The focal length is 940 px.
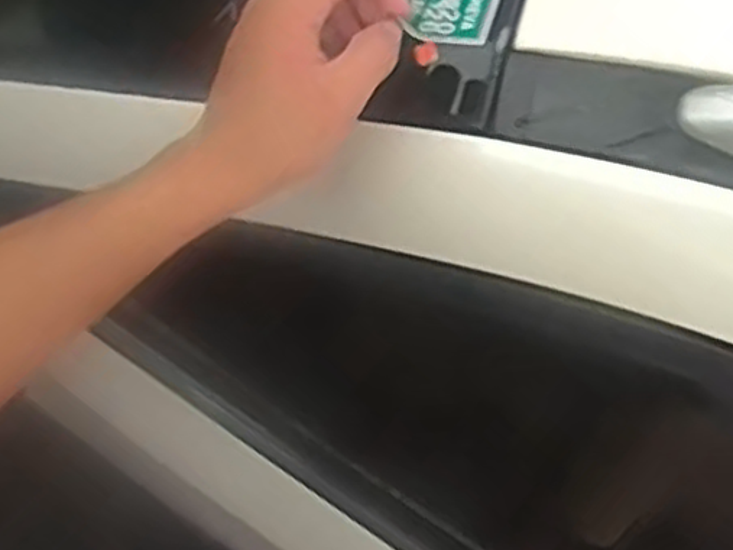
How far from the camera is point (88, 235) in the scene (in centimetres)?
45.0

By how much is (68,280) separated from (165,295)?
0.458 meters

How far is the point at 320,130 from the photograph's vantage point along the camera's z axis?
45.6cm

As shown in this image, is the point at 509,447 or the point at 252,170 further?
the point at 509,447

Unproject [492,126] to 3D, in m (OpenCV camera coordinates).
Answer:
(0.067, -0.078, 0.487)

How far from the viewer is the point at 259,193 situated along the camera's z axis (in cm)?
47.3

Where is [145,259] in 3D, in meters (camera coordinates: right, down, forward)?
(-0.104, -0.009, 0.468)

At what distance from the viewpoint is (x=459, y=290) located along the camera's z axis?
94.1 centimetres

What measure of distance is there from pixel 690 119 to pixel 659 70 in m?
0.051

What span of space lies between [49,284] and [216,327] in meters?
0.489

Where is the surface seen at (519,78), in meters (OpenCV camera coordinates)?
(0.083, -0.106, 0.497)

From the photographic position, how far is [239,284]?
3.010 feet

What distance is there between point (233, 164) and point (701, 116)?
223 mm

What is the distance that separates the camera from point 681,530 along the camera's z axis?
925 millimetres

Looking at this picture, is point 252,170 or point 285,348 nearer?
point 252,170

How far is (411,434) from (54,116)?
0.468 m

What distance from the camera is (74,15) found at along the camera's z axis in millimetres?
1907

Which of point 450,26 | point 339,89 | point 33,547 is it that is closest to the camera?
point 339,89

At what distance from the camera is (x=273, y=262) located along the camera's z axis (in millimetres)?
909

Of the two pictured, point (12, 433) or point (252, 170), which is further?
point (12, 433)

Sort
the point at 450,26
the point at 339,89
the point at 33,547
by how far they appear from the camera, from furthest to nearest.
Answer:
the point at 33,547 → the point at 450,26 → the point at 339,89

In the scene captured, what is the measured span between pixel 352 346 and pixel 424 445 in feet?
0.417

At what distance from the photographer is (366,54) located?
0.454 m
